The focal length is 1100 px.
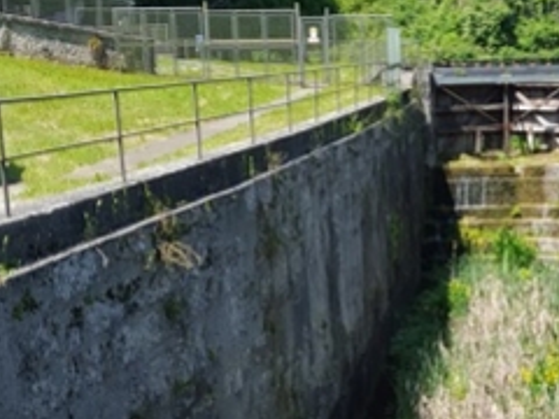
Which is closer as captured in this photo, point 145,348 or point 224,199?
point 145,348

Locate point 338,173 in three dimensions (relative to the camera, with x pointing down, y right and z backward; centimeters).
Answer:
(-51, 85, -1568)

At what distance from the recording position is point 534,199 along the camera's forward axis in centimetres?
2586

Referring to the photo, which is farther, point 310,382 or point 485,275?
point 485,275

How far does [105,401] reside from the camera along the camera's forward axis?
26.7 ft

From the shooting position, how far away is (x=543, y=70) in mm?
37337

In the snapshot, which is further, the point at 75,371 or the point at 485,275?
the point at 485,275

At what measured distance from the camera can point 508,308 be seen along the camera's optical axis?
62.8ft

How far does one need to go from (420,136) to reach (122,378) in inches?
741

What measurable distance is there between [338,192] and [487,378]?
3.70m

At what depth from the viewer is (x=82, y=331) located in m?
7.96

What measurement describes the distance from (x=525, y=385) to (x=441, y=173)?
37.9ft

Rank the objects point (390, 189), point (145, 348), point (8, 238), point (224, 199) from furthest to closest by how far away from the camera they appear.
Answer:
1. point (390, 189)
2. point (224, 199)
3. point (145, 348)
4. point (8, 238)

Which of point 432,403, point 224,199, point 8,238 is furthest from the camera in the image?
point 432,403

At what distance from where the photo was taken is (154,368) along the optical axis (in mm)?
8945

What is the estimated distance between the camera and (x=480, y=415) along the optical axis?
49.3 ft

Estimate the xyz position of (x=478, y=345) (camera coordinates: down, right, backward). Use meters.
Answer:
(2.24, 3.28, -17.82)

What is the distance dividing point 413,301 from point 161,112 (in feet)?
19.5

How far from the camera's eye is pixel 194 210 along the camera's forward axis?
10.0 meters

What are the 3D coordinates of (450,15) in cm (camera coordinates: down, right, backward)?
(-849, 748, -4787)

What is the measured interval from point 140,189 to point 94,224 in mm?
907

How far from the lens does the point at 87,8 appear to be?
2961 centimetres

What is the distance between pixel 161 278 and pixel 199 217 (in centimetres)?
101
